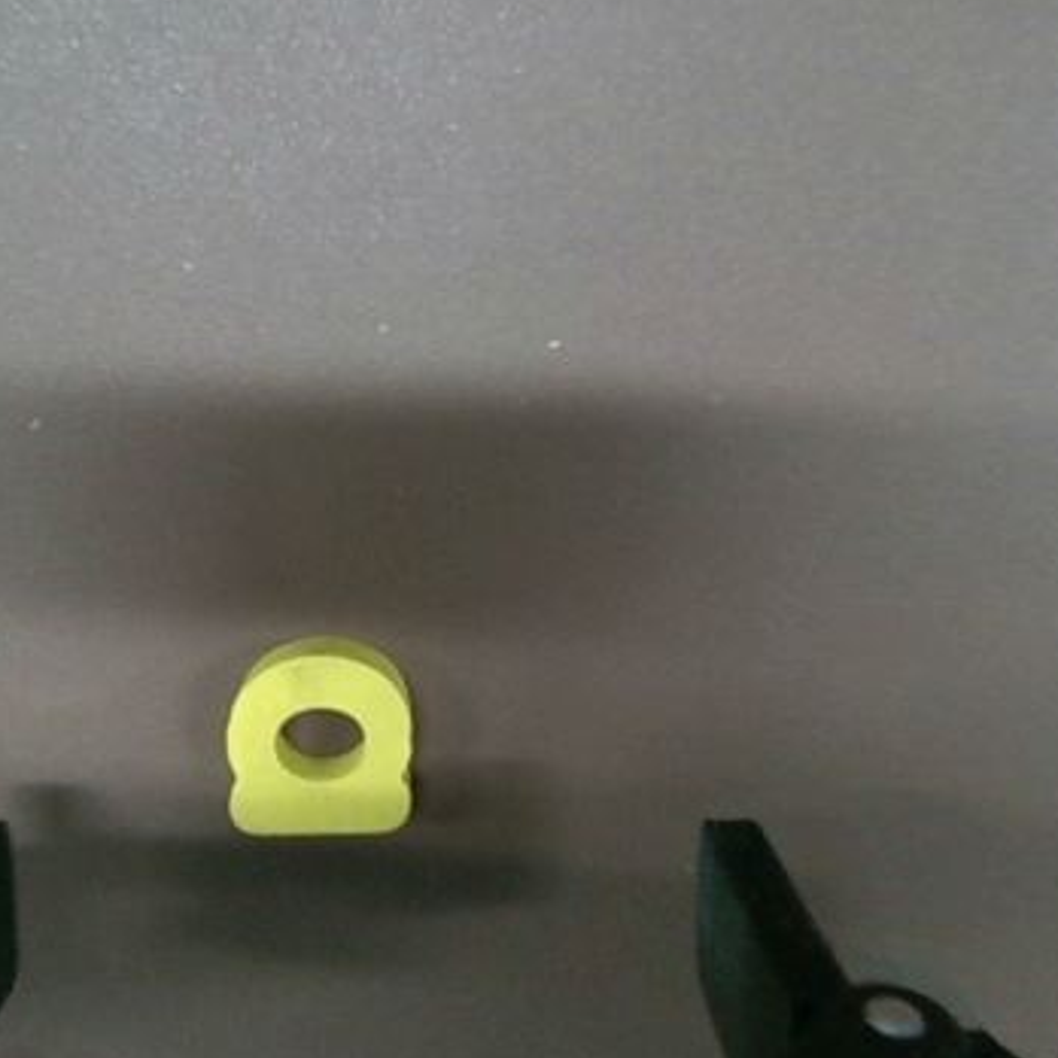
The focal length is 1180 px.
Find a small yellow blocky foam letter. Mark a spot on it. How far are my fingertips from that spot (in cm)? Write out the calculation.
Where the fingertips would meet: at (358, 847), depth ≈ 16.4 cm
Small yellow blocky foam letter: at (290, 791), depth ≈ 15.7 cm
Ahead = object depth − fingertip depth = 15.7 − 16.4 = -0.7 cm
Right of the fingertips ≈ -0.9 cm
Down from the fingertips ≈ -1.0 cm
Distance = √(ahead² + right² + down²) = √((-0.7)² + (-0.9)² + (-1.0)²) = 1.5 cm
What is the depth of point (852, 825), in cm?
16.9
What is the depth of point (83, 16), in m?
0.149
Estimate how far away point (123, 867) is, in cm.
16.4
